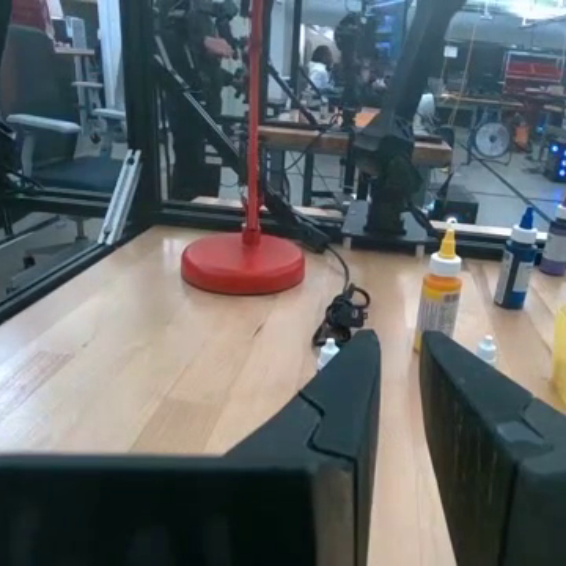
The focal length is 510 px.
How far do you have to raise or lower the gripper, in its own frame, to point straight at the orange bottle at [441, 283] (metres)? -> The up/down offset of the orange bottle at [441, 283] from the tool axis, in the end effector's frame, is 0.101 m down.
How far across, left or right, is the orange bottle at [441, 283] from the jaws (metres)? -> Relative to the jaws, the side-to-side position of the orange bottle at [441, 283] is 0.067 m right.
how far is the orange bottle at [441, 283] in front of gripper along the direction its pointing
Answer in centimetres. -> Projected onto the approach axis, the distance from the fingertips to the orange bottle at [441, 283] comes to 32.6 cm.
